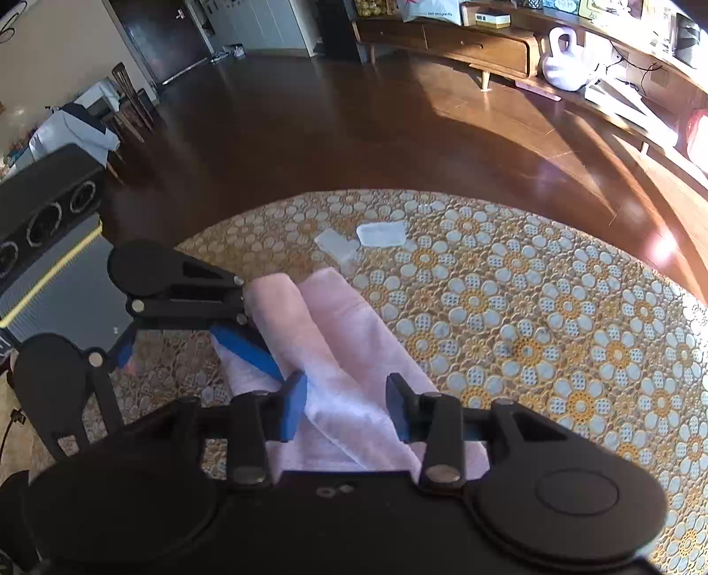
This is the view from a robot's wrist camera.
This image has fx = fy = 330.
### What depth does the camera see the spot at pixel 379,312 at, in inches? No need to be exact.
9 inches.

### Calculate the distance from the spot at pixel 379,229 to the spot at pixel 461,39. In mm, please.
1426 millimetres.

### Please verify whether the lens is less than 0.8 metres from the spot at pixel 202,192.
No.

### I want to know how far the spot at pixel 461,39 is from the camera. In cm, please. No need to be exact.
103 centimetres.

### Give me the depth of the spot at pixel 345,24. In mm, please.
1485 millimetres.

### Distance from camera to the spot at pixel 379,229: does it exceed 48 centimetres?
No.

